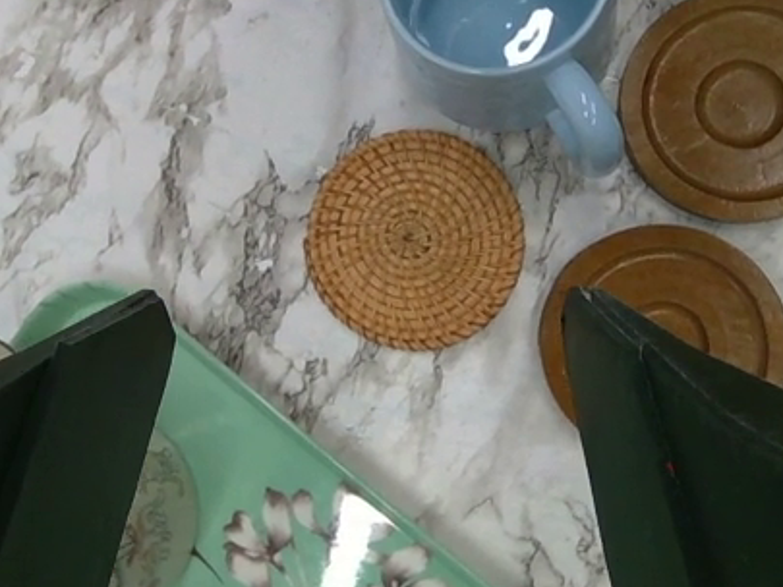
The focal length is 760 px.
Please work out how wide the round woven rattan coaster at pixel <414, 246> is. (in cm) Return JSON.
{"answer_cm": 10.6}
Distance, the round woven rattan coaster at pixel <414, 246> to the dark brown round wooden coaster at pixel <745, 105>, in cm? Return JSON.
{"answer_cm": 16.6}
